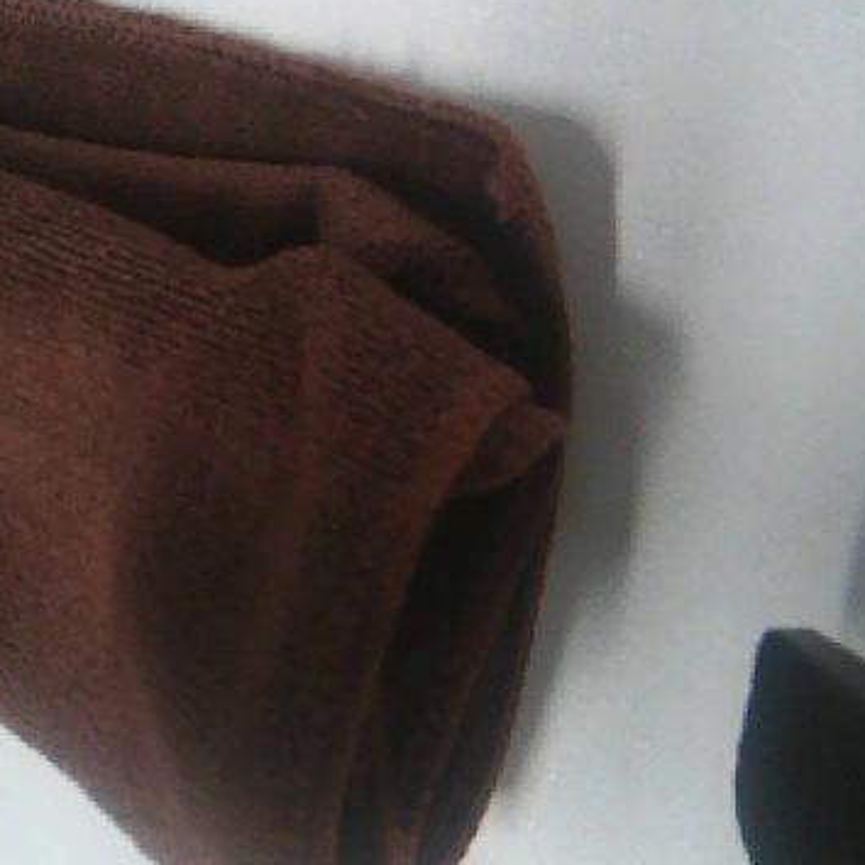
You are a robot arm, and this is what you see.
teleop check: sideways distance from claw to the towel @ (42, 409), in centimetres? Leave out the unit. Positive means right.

-3.6

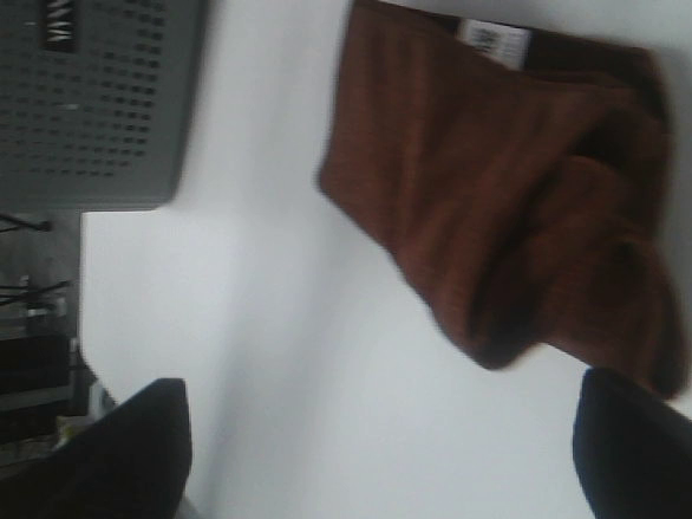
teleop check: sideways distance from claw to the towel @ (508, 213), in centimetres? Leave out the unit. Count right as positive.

4.3

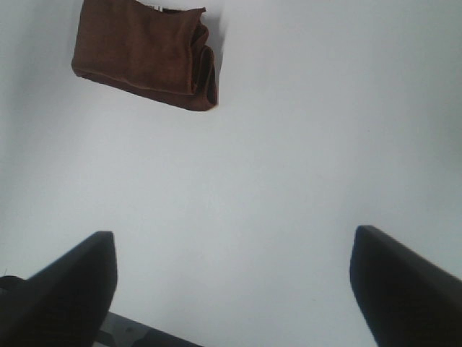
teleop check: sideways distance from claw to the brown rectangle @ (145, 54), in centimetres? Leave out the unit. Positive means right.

-8.9

